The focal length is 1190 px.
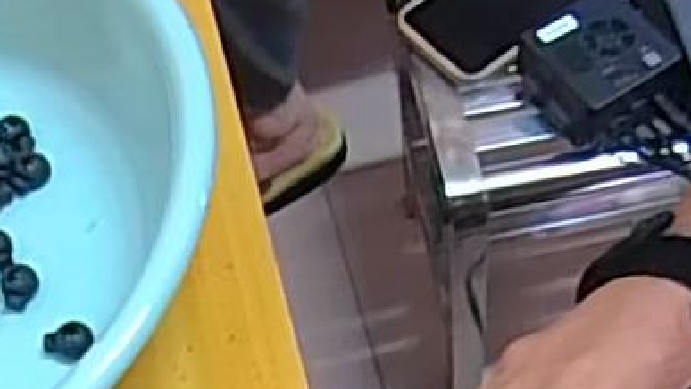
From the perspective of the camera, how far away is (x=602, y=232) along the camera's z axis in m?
1.07

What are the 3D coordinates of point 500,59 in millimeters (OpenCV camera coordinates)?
(104, -89, 799)

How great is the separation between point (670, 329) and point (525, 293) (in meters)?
0.72

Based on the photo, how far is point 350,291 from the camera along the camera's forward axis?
1.07m

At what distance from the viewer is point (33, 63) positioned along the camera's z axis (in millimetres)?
548

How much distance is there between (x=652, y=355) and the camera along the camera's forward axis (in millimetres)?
338

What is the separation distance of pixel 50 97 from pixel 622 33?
0.38m

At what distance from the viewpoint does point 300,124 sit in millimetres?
1108

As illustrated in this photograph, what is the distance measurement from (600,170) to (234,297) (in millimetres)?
340

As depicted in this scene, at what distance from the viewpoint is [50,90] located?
0.54 metres

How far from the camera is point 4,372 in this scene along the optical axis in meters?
0.49

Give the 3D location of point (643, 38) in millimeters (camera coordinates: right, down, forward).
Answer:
(186, -97, 748)

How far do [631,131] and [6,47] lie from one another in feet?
1.31

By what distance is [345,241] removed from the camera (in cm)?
110.9

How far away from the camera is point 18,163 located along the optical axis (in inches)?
21.38

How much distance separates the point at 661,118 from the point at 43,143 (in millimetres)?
402

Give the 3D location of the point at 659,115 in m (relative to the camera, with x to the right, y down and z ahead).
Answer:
(0.200, -0.050, 0.760)

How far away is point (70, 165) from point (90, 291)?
0.220 feet
